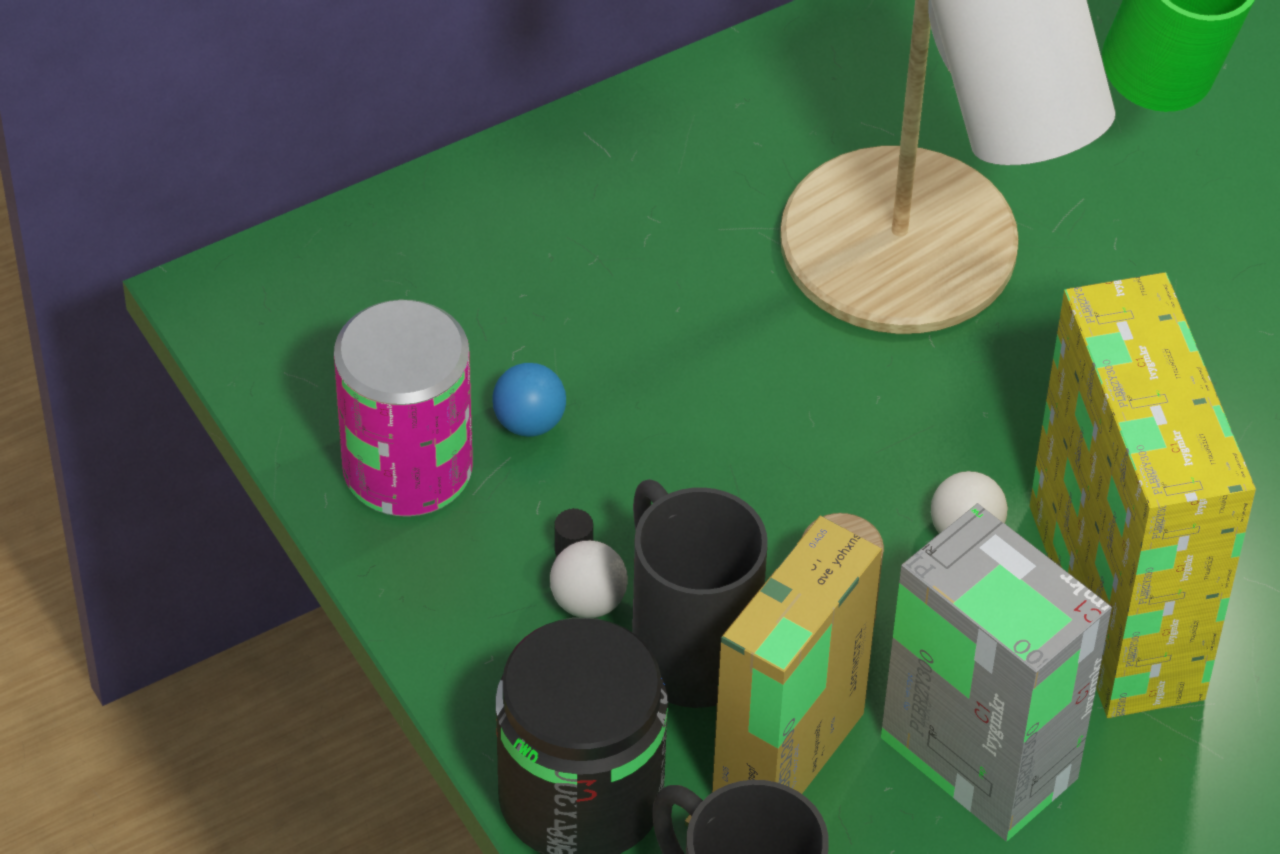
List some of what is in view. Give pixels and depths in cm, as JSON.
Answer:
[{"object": "cap", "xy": [572, 528], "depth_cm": 210.0}, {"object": "ball", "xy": [529, 399], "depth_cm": 213.9}]

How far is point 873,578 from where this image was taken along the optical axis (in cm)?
194.8

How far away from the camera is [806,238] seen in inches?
88.52

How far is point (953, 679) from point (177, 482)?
87.2cm

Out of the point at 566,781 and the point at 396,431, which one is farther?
the point at 396,431

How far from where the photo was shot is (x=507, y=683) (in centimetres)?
193.1

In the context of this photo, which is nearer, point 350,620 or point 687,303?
point 350,620

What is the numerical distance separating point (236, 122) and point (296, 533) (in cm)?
40.0

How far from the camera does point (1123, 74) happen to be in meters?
2.103

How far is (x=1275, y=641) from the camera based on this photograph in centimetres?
209.0

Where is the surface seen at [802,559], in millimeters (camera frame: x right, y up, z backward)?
(83, -68, -1929)

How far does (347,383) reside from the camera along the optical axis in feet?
6.747

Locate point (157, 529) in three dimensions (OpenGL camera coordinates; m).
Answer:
(-0.344, -0.073, -2.692)

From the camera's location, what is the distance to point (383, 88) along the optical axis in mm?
2478

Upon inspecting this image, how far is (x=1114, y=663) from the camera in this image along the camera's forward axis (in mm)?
2022

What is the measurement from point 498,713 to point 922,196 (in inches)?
19.62

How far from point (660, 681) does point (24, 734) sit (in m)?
0.985

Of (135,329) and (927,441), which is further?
(135,329)
